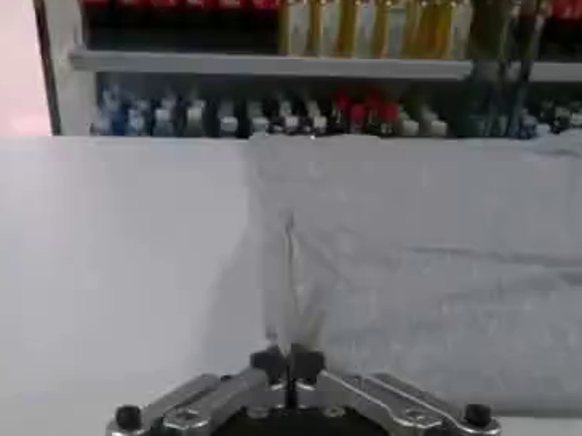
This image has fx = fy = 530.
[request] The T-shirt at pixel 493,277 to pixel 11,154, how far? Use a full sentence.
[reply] The straight-line distance between the T-shirt at pixel 493,277 and pixel 11,154 is 36.1 cm.
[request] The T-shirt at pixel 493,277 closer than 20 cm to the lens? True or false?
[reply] False.
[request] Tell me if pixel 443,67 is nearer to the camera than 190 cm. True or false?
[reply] True.
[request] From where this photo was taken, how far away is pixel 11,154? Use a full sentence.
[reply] The image puts pixel 11,154 at a depth of 40.8 cm.
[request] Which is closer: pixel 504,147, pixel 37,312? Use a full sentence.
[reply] Weighing pixel 504,147 against pixel 37,312 for camera distance, the nearer is pixel 37,312.
